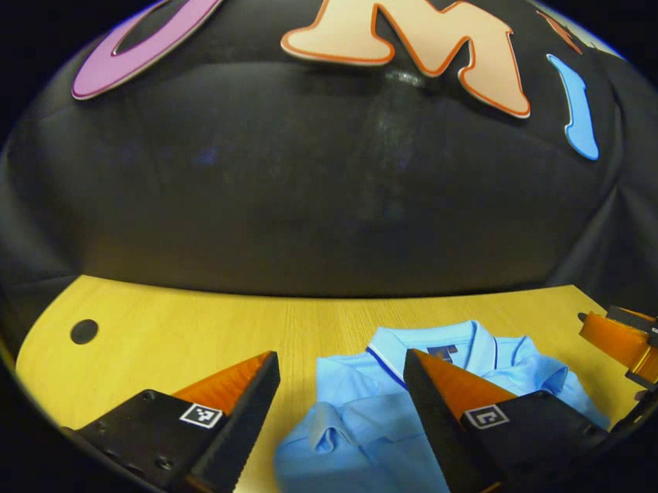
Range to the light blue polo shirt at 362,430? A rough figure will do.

About 140 millimetres

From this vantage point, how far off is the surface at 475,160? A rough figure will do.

About 238 millimetres

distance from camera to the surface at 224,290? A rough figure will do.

About 292 millimetres

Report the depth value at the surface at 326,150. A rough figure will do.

About 222 millimetres

